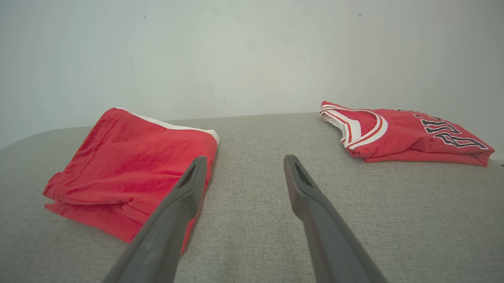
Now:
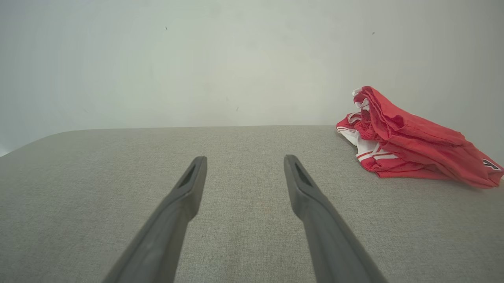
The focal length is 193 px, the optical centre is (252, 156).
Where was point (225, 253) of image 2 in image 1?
[205, 248]
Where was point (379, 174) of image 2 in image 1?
[366, 159]
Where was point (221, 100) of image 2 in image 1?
[207, 91]
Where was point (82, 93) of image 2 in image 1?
[61, 90]
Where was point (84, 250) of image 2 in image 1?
[58, 251]
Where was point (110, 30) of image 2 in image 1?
[85, 22]
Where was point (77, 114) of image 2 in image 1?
[59, 113]
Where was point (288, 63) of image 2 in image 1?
[274, 50]
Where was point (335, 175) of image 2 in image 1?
[320, 162]
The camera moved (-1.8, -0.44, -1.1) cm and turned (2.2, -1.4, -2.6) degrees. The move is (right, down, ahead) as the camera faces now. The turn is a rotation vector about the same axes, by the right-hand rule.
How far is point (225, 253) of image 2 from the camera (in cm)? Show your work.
Match in image 1: (205, 248)
Lens distortion: small
Corrected for the turn = (205, 248) rotated by (-2.2, 1.4, 2.6) degrees = (205, 255)
Parallax in x = 205 − 225 = -20 px
Pixels from centre = 205 − 252 = -47 px
Depth = (focal length × move right − pixels from centre × move ahead) ÷ parallax = (193 × (-1.8) − (-47) × (-1.1)) ÷ (-20) = (-347.4 − 51.7) ÷ (-20) = -399.1 ÷ (-20) = 20.0 cm
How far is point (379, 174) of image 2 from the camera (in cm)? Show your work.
Match in image 1: (366, 159)
Lens distortion: small
Corrected for the turn = (366, 159) rotated by (-2.2, 1.4, 2.6) degrees = (372, 172)
Parallax in x = 372 − 379 = -7 px, too small to triangulate
Depth ≈ 27.6 cm
